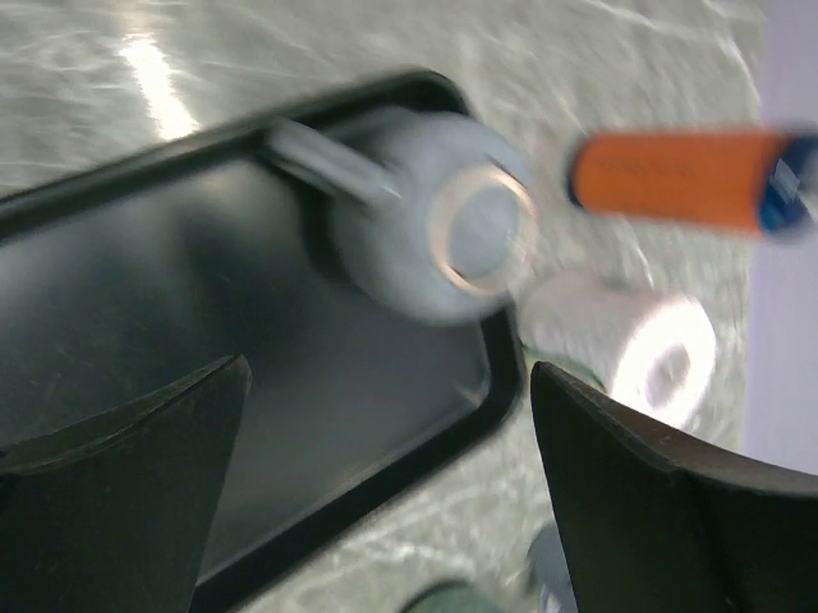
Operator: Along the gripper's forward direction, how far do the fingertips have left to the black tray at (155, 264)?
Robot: 8.1 cm
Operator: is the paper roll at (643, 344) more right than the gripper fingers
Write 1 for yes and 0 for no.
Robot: 1
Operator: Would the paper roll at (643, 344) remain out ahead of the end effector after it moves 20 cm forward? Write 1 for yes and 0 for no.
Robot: 0
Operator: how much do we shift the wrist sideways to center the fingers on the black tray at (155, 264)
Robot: Left by 11.3 cm
